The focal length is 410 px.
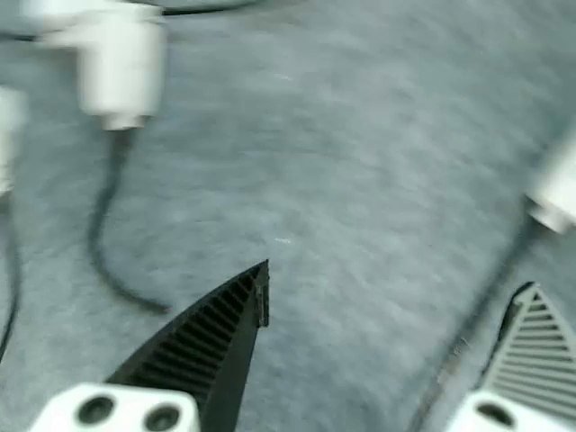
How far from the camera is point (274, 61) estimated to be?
223 mm

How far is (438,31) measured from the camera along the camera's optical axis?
0.210 metres

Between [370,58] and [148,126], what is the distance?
129 mm

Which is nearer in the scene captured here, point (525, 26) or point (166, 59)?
point (525, 26)

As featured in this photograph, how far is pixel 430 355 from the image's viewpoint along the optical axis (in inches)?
8.31

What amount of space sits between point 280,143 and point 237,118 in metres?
0.028

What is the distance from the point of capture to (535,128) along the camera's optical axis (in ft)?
0.660

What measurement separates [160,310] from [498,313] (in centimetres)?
18.0

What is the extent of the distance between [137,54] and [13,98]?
0.273 ft

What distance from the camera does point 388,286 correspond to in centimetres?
21.3

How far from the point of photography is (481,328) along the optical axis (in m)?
0.207

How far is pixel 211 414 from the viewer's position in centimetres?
8.2

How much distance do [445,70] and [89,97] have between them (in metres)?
0.200

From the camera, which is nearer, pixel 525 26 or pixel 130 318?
pixel 525 26

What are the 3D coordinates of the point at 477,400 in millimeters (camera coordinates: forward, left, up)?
(72, -33, -33)

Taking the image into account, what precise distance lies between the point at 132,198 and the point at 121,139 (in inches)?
1.37

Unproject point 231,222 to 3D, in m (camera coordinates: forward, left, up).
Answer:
(0.226, 0.031, -0.004)

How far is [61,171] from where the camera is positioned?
0.242 meters

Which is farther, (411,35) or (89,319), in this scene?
(89,319)

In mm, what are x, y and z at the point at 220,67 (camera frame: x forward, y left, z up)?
(228, 38, 83)

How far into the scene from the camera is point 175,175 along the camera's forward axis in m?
0.231
